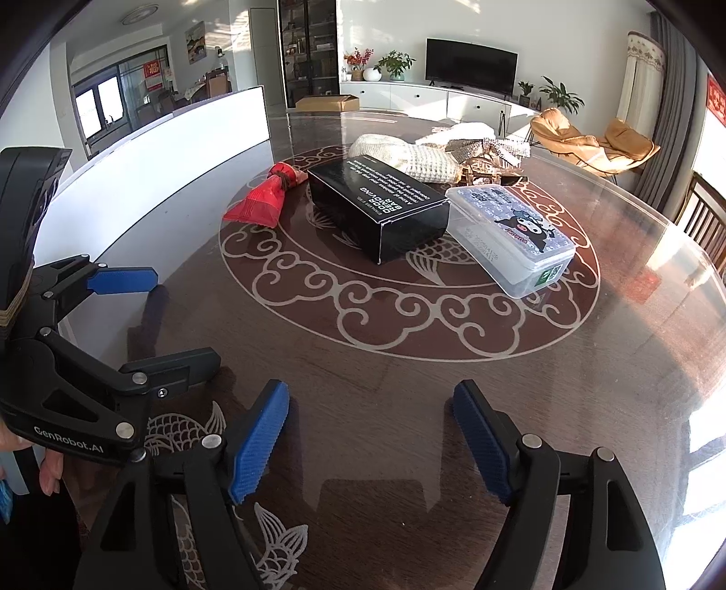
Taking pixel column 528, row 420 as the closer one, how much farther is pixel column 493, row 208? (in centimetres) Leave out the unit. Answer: 5.8
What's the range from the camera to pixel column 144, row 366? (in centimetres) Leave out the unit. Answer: 8.6
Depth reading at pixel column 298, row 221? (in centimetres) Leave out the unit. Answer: 22.5
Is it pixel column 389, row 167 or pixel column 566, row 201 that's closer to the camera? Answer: pixel column 389, row 167
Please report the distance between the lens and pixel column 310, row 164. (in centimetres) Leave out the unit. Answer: 30.9
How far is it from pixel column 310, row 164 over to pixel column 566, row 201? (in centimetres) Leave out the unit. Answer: 32.8
